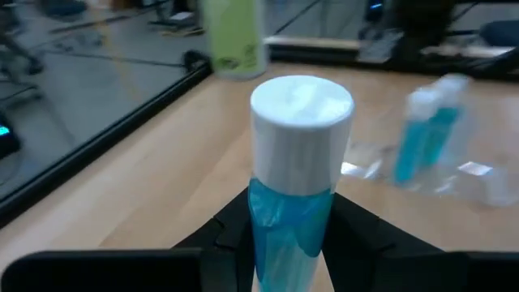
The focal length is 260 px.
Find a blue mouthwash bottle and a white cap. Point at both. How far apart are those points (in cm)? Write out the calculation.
Blue mouthwash bottle: pixel (424, 98), depth ≈ 22.4 cm
White cap: pixel (302, 105), depth ≈ 5.2 cm
Offset in the image plane ≈ 13.6 cm
Depth offset = 22.4 - 5.2 = 17.2 cm
Straight-line distance = √(offset in the image plane² + depth offset²) = √(13.6² + 17.2²) = 21.9 cm
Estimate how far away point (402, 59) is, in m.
0.470
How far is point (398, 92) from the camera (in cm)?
42.6
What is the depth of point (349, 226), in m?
0.072
